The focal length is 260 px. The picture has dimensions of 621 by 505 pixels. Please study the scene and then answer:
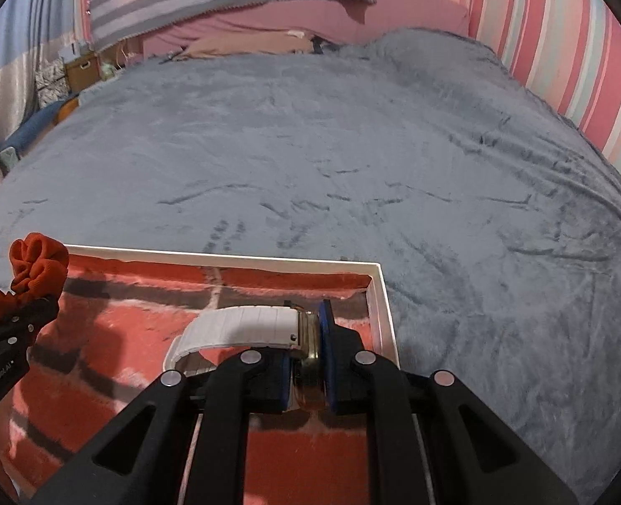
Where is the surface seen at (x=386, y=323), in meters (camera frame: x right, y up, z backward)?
(0.048, -0.044, -0.153)

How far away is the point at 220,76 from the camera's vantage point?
58.3 centimetres

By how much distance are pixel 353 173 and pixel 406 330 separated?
195 mm

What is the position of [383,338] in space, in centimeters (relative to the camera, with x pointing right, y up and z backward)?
(4.6, -5.4, -15.3)

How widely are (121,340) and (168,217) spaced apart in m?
0.13

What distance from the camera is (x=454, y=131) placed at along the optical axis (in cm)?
41.2

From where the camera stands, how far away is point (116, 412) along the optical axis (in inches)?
4.51

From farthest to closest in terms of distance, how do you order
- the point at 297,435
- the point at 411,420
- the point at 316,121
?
1. the point at 316,121
2. the point at 297,435
3. the point at 411,420

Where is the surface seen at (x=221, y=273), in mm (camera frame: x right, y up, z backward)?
(-65, -16, -181)

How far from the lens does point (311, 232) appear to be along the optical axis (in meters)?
0.23

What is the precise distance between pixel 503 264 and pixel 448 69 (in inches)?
26.90

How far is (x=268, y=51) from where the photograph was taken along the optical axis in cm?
87.8

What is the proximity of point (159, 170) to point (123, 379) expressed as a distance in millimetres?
254

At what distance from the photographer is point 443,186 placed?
0.30 m

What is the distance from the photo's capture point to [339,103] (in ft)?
1.50

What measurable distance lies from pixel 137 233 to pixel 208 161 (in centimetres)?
13.2

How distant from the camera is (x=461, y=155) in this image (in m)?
0.36

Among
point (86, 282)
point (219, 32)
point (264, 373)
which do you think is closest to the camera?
point (264, 373)

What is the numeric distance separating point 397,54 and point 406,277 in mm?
1043

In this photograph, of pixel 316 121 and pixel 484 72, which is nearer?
pixel 316 121

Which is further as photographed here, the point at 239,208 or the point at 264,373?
the point at 239,208

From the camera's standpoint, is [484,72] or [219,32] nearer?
[484,72]

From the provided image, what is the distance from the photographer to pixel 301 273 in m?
0.18
